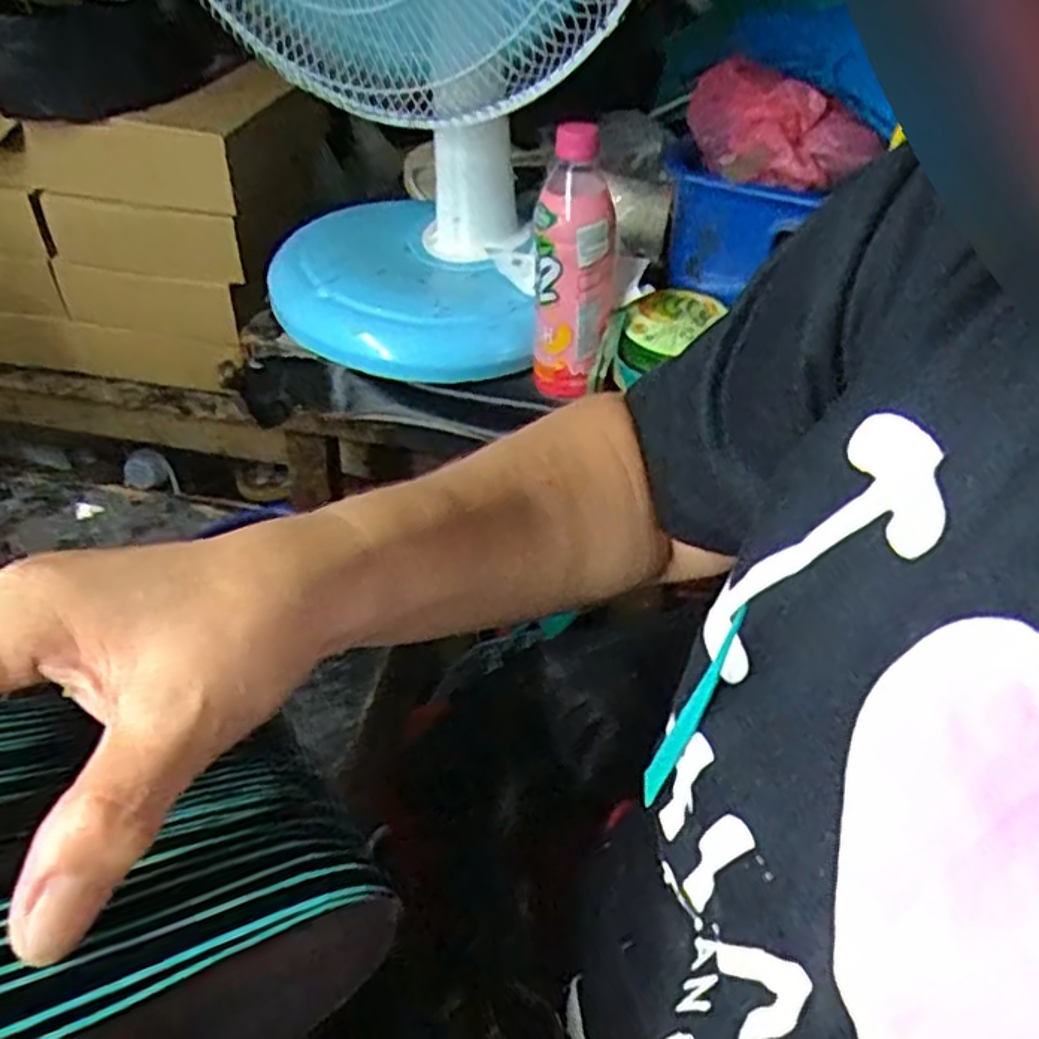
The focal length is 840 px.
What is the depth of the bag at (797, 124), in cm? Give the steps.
Edge pixels: (694, 86), (877, 157)
Actual size ≈ 16.3 cm
Size in pixels = √((877 − 694)² + (157 − 86)²) = 196 px
Distance = focal length × actual size ÷ size in pixels = 840 × 16.3 ÷ 196 = 69.9 cm
